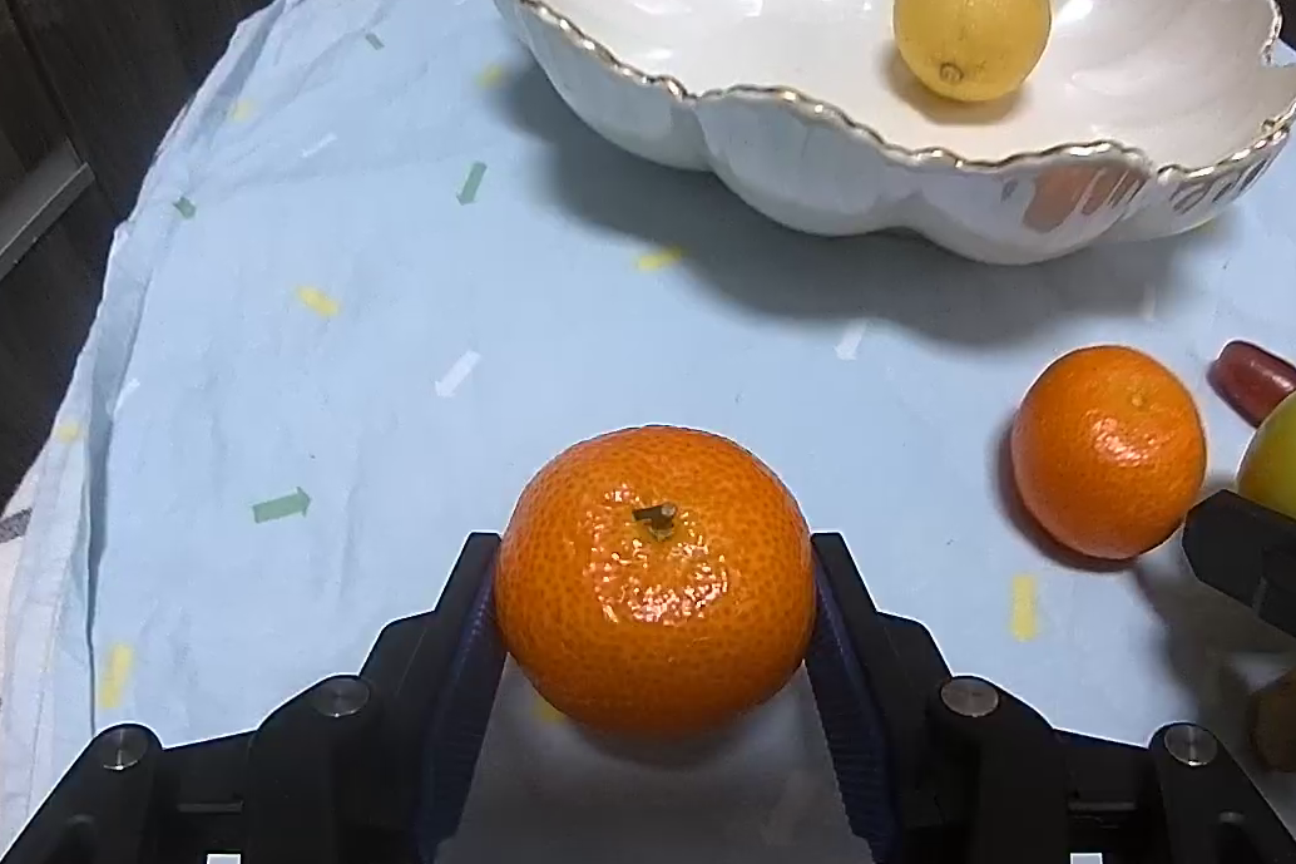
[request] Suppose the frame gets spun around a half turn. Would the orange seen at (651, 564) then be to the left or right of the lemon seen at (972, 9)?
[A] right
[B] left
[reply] A
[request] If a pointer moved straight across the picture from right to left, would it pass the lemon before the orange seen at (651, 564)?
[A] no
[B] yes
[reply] B
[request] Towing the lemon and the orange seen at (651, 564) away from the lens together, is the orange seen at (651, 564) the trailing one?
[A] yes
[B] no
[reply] A
